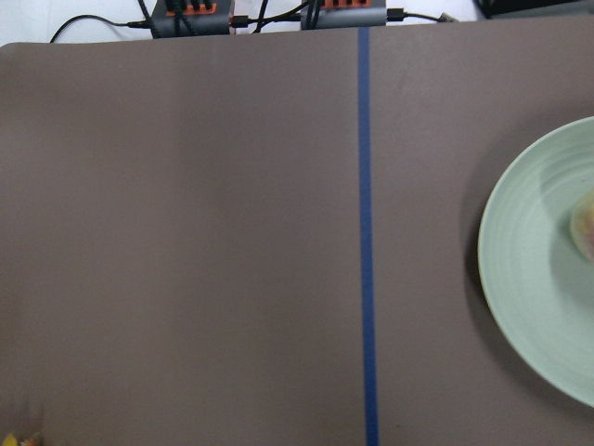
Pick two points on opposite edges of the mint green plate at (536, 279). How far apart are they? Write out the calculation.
Physical size ≈ 8.9 cm
Edge pixels: (479, 261), (587, 261)
Size in the image = 587 - 479 = 108 px
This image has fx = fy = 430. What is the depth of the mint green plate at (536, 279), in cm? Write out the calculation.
Distance from the camera = focal length × physical size / size in the image = 430 × 8.9 / 108 = 35.4 cm
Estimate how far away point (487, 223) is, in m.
0.346
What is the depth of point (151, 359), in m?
0.373
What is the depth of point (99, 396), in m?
0.373
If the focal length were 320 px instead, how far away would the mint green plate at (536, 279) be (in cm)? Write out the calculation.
Distance from the camera = focal length × physical size / size in the image = 320 × 8.9 / 108 = 26.4 cm
